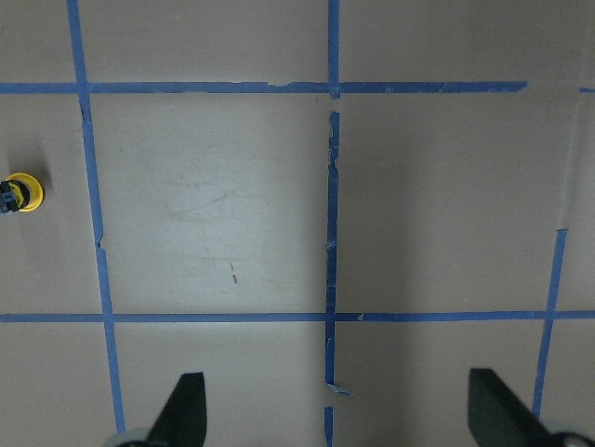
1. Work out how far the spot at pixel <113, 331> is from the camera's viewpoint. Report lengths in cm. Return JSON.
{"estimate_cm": 47}
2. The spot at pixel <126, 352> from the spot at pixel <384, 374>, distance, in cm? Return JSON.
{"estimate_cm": 29}
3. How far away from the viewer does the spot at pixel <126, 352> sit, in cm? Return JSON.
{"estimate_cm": 48}
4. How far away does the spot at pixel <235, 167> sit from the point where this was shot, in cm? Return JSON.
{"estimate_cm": 43}
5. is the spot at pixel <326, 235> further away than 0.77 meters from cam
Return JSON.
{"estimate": false}
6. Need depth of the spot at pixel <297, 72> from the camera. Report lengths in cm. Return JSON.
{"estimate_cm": 41}
